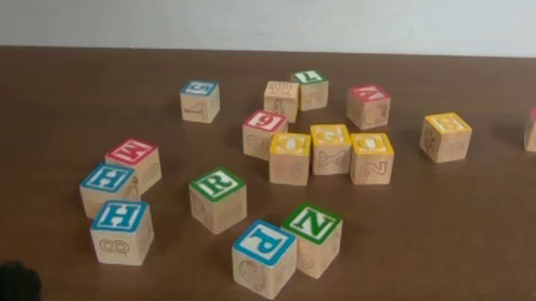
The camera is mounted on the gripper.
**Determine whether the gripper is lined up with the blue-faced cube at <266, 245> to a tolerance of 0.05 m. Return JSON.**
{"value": false}

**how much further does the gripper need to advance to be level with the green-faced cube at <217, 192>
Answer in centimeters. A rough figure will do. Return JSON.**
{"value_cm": 21}

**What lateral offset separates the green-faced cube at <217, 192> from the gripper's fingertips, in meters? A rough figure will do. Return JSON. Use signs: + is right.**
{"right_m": -0.04}

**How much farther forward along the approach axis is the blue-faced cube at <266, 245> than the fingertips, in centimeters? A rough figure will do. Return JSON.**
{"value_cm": 16}

